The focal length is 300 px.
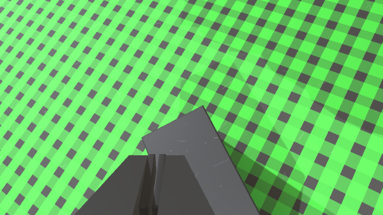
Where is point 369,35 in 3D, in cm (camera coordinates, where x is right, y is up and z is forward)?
(15.4, 6.2, 26.0)

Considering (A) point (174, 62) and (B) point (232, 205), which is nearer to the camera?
(B) point (232, 205)

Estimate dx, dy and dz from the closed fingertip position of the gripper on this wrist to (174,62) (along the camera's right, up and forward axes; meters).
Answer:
(-0.007, 0.063, 0.207)

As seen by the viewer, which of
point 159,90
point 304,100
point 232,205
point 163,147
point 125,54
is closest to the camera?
point 232,205

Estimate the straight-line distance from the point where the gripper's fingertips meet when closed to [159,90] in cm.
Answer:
20.3

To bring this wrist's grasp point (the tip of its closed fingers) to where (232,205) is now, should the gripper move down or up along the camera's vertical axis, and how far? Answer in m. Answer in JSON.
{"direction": "down", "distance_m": 0.034}

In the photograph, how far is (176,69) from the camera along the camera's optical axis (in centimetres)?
29.2

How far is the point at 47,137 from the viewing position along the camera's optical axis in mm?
298

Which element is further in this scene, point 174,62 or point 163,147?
point 174,62

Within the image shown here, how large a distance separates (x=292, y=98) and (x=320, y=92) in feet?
0.076

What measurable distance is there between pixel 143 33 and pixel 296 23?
0.153 meters

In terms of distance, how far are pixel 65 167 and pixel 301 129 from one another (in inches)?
8.41

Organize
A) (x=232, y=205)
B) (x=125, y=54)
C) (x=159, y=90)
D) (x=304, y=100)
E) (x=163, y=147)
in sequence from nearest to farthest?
(x=232, y=205), (x=163, y=147), (x=304, y=100), (x=159, y=90), (x=125, y=54)

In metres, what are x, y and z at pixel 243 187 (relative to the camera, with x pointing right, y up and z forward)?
(0.028, -0.044, 0.163)

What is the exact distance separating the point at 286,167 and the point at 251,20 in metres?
0.144

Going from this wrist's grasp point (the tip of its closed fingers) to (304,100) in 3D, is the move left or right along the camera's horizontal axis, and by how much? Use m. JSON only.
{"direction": "right", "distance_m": 0.105}

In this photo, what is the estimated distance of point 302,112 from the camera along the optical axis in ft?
0.815

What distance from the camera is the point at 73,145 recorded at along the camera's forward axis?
288 mm

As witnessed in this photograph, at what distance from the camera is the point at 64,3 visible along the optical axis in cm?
36.4

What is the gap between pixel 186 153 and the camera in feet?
0.582

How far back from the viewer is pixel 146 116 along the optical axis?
11.06 inches

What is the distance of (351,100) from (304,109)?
0.036m

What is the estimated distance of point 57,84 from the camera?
321 millimetres

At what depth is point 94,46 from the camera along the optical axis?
32.7 cm

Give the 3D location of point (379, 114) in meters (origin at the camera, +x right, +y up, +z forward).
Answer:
(0.147, -0.005, 0.234)

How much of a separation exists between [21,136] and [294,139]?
264mm

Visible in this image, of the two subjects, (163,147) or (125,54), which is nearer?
(163,147)
